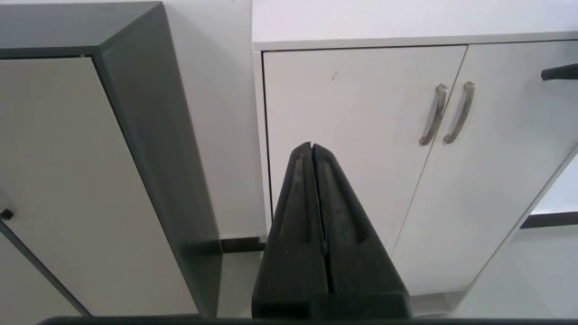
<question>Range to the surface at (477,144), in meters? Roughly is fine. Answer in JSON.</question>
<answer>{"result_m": 0.33}</answer>
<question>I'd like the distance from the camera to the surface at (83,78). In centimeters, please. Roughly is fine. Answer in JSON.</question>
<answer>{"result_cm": 25}</answer>
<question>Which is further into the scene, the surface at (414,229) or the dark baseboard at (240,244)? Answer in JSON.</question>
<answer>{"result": "dark baseboard at (240,244)"}</answer>
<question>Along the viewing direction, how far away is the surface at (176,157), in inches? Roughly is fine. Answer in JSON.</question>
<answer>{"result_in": 17}</answer>
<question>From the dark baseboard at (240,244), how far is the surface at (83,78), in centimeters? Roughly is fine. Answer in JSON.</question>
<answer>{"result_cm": 55}</answer>
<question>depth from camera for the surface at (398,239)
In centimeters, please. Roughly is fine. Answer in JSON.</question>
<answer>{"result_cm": 44}</answer>
